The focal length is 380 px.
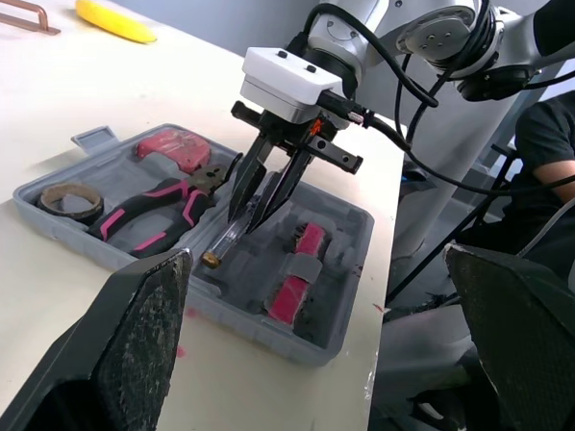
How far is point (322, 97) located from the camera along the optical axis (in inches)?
8.29

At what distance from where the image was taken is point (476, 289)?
0.09 m

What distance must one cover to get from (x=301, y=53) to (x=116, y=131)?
21.0 cm

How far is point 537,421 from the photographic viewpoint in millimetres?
68

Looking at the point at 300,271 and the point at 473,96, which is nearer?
the point at 300,271

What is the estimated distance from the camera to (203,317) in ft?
0.73

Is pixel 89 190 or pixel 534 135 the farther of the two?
pixel 534 135

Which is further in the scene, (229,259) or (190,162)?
(190,162)

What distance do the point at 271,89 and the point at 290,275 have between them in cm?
12.2

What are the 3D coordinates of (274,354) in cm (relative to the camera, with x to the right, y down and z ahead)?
(-0.8, 8.2, 22.2)

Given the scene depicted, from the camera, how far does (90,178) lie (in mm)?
279

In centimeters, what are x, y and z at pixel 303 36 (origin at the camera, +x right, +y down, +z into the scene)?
(1.1, -12.2, 25.8)

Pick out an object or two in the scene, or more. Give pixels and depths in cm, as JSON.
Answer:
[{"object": "open tool case", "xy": [255, 321], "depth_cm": 21.6}, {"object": "pliers", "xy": [142, 203], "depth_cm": 26.9}, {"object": "tape roll", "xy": [71, 199], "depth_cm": 24.5}, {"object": "tape measure", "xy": [173, 146], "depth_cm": 34.3}]

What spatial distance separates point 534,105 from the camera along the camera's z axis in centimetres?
95.4

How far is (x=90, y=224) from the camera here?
244 mm

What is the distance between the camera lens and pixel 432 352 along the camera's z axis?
16.14 inches

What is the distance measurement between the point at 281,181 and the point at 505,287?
209 millimetres

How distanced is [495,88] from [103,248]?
1.131 feet
